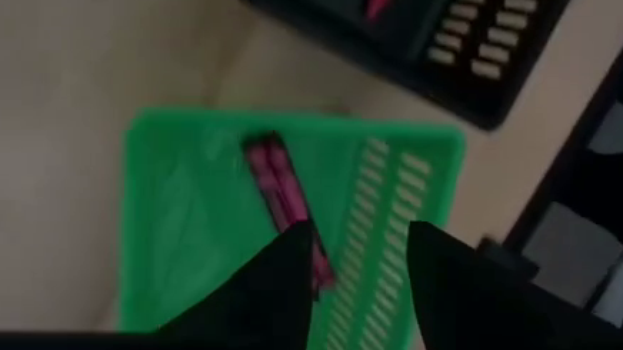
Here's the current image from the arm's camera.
Input: Distance, please: fingertips to the green basket seen at [197, 187]. (Unit: centimetres)
Output: 10.2 cm
